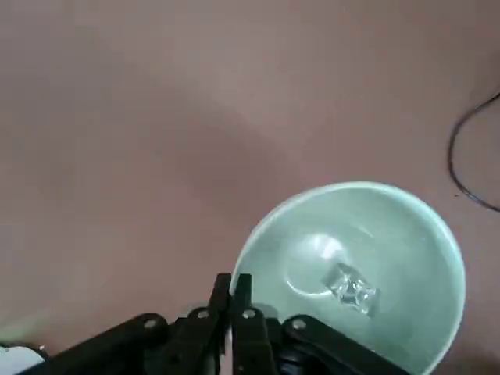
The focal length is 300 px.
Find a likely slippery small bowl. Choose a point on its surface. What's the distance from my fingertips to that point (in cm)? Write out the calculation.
Where the fingertips would meet: at (235, 290), depth ~ 15.6 cm
Likely slippery small bowl: at (372, 226), depth ~ 17.5 cm
Forward = object depth - fingertip depth = 17.5 - 15.6 = 1.9 cm
Right of the fingertips ~ 7.8 cm
Down from the fingertips ~ -3.0 cm
Total distance = sqrt(forward**2 + right**2 + down**2) = sqrt(1.9**2 + 7.8**2 + (-3.0)**2) = 8.6 cm
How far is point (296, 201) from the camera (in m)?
0.15
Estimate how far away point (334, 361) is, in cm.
8.6
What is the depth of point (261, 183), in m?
0.42
